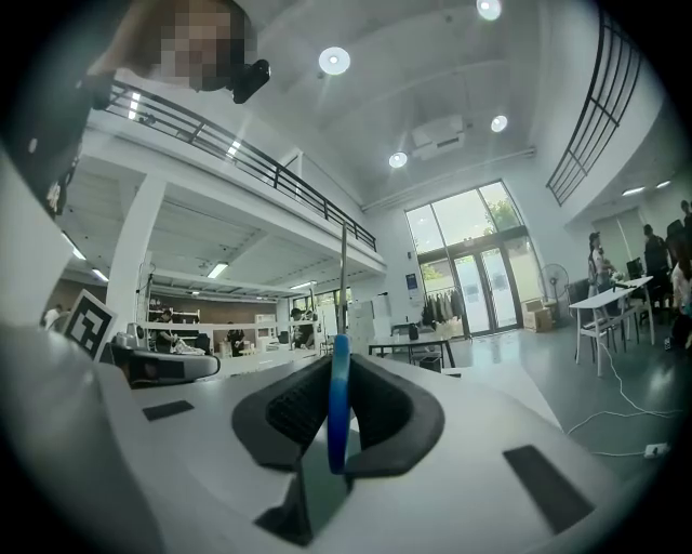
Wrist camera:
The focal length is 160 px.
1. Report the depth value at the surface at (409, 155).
about 4.16 m
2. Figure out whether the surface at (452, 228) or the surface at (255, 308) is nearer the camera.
the surface at (452, 228)
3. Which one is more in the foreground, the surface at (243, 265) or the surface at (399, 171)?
the surface at (243, 265)
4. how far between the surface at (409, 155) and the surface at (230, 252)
about 5.50 m
